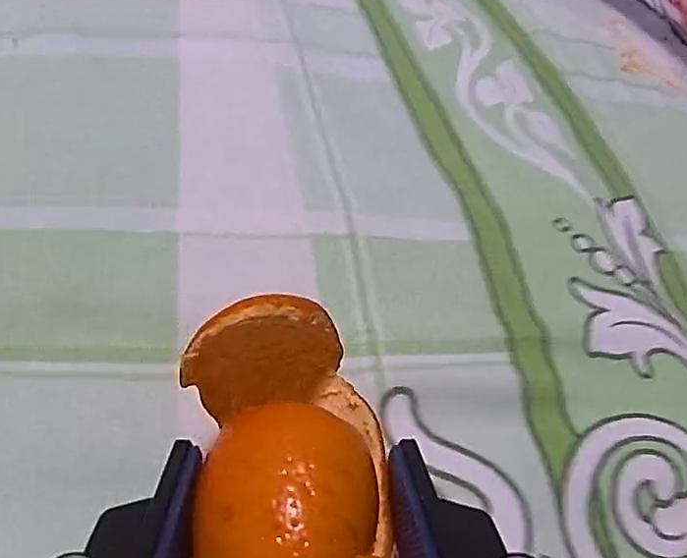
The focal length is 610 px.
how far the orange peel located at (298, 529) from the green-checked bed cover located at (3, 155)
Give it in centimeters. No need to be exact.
Approximately 16 cm
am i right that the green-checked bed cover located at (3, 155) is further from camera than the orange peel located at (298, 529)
Yes
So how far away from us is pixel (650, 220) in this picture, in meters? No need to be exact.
Approximately 0.25 m
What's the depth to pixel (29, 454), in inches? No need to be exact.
Approximately 5 in
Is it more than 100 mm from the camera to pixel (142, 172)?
Yes
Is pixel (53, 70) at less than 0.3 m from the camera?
Yes
